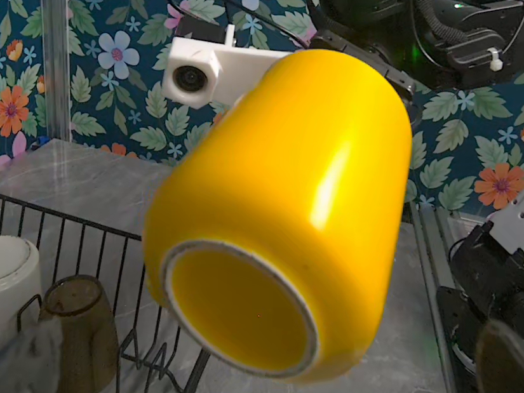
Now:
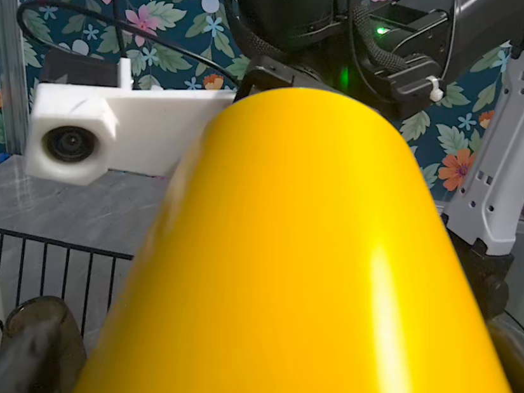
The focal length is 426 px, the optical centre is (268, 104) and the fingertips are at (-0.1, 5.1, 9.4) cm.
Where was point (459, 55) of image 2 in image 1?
out of view
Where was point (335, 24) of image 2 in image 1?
[398, 4]
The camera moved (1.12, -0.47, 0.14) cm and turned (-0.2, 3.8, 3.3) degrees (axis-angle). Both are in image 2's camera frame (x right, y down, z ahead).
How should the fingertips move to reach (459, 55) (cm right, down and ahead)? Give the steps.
In image 1: out of view, so can't triangulate
Depth by eye: about 30.9 cm
Right of the camera: about 13.9 cm
Down from the camera: about -3.4 cm
Offset = (right, down, depth) - fingertips = (13.9, -3.4, 30.9) - (-0.1, 5.1, 9.4) = (14.0, -8.5, 21.5) cm
Would the fingertips close on that exact spot? no
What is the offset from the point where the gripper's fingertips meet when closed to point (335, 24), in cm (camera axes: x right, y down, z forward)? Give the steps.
In image 1: (398, 4)
Lens distortion: small, but non-square pixels can throw off triangulation
Depth by eye: about 24.4 cm
Right of the camera: about 3.8 cm
Down from the camera: about -4.3 cm
Offset = (right, down, depth) - fingertips = (3.8, -4.3, 24.4) - (-0.1, 5.1, 9.4) = (3.9, -9.4, 15.0) cm
Would the fingertips close on that exact spot? no
